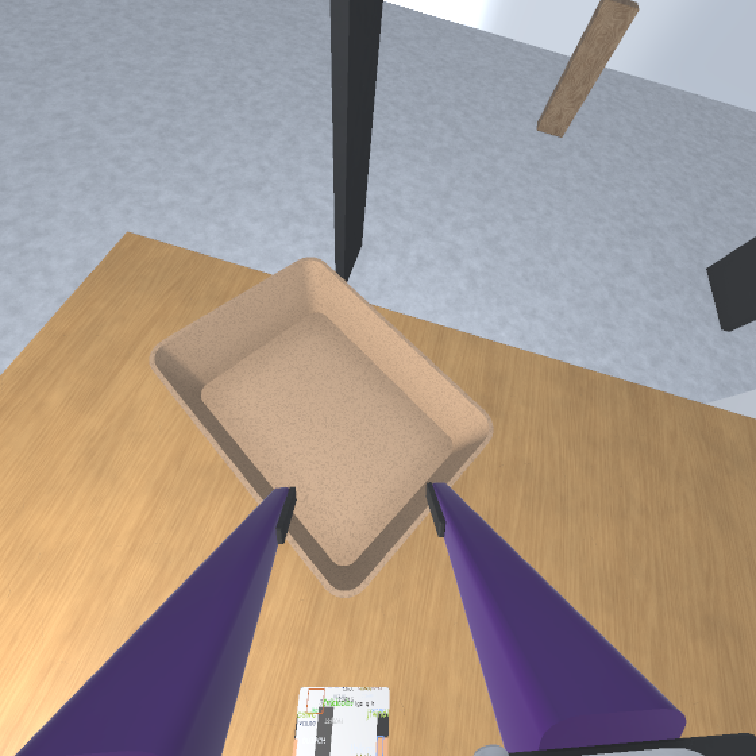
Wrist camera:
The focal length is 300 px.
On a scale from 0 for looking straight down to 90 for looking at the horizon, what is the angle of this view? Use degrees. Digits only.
24
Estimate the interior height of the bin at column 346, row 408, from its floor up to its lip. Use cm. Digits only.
10.4
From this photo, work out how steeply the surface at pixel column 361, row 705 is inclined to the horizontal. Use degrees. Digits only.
0
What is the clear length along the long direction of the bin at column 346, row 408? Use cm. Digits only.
27.8
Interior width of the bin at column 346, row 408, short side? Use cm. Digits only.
19.9
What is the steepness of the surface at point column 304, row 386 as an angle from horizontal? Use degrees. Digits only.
0
